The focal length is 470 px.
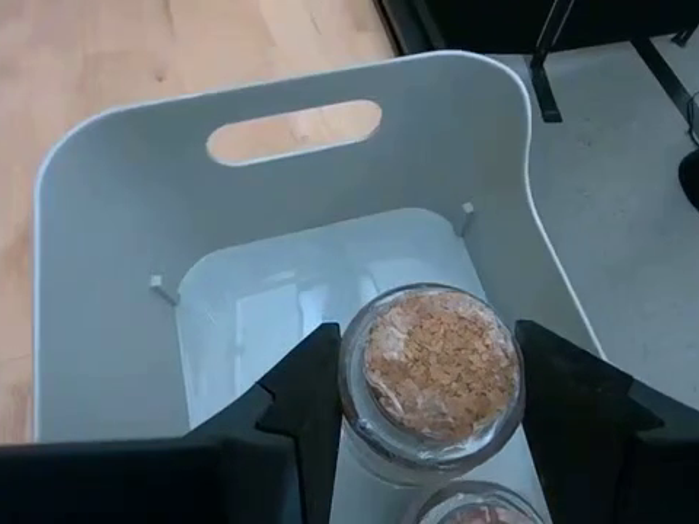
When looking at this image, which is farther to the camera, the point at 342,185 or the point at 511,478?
the point at 342,185

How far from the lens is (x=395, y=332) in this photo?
0.091 metres

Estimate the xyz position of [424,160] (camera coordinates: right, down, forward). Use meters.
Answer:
(0.029, -0.038, 0.177)

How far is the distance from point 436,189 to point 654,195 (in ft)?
4.359

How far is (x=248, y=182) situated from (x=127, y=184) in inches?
1.56

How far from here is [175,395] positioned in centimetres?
17.1

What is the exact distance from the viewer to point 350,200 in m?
0.196

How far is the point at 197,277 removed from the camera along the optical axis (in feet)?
0.657

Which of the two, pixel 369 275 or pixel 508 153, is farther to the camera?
pixel 369 275

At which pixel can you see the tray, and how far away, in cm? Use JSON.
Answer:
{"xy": [105, 232], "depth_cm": 14.6}

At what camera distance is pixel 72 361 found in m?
0.116

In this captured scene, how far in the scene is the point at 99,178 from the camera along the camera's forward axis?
140 mm

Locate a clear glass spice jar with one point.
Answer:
(427, 382)

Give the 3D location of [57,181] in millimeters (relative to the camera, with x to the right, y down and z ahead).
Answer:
(-76, -21, 128)

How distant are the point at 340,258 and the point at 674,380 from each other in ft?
3.716

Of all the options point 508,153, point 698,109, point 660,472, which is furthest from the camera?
point 698,109

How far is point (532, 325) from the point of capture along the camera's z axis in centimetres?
10.2

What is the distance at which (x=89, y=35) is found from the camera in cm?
26.4

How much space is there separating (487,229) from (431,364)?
0.329 ft
